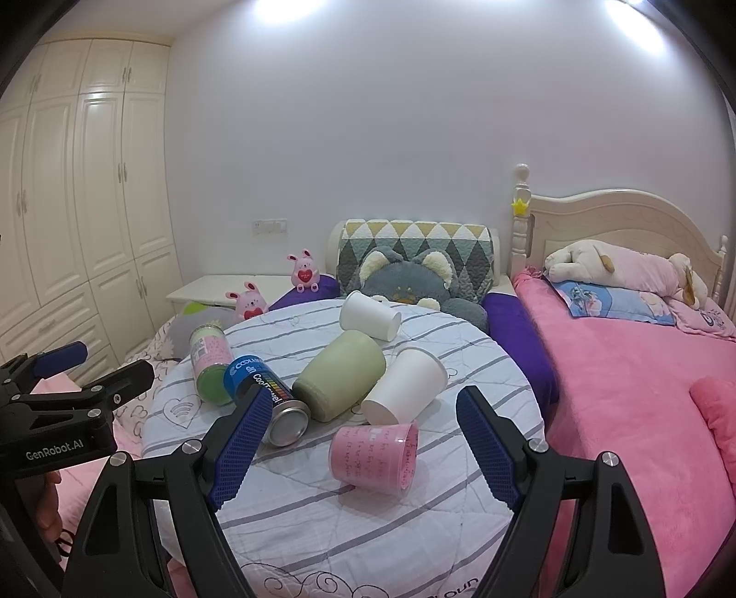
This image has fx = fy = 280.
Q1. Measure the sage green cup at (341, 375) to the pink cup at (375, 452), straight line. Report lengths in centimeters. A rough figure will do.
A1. About 11 cm.

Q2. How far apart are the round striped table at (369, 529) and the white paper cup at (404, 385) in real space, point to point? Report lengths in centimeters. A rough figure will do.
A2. About 15 cm.

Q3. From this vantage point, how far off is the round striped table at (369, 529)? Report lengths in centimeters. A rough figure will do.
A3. About 19 cm.

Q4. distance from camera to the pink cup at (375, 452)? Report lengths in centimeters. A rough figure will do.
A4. About 21 cm.

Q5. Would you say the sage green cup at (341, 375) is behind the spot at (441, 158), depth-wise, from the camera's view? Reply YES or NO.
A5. NO.

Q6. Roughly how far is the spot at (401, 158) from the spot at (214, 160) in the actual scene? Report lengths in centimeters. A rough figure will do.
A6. About 113 cm.

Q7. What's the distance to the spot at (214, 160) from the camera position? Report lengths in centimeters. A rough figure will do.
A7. About 137 cm.

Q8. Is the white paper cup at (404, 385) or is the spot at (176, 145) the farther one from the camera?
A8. The spot at (176, 145).

